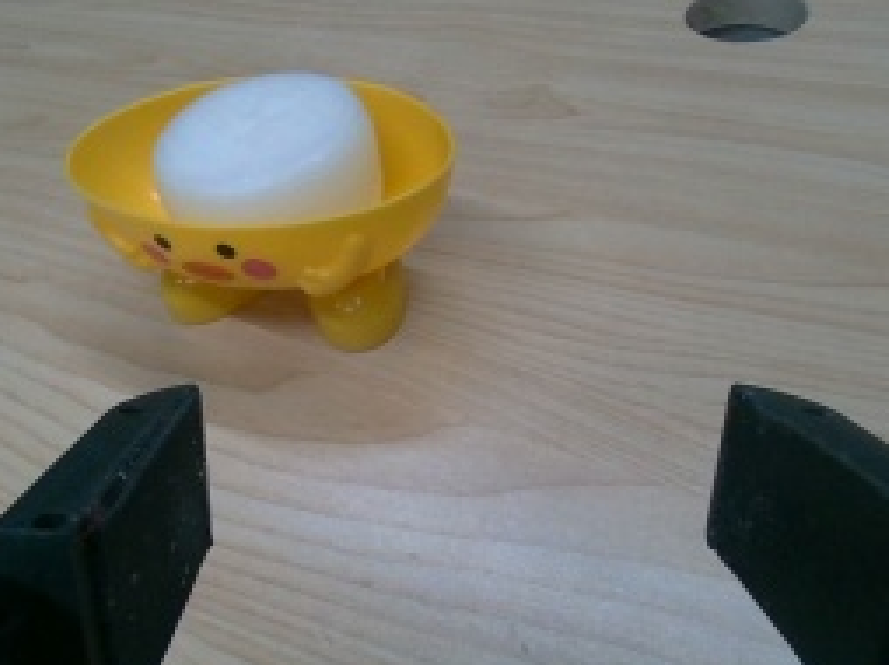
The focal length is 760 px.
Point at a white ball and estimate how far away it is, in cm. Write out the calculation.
Location: (267, 148)
Edge pixels: (155, 148), (376, 148)
Size in the image = 376 - 155 = 221 px
Actual size ≈ 6.3 cm
Depth = focal length · actual size / size in the image = 760 · 6.3 / 221 = 21.7 cm
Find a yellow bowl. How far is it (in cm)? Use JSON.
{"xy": [330, 257], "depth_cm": 20.5}
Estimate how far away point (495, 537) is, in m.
0.193
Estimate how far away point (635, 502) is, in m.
0.193
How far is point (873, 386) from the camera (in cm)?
20.2
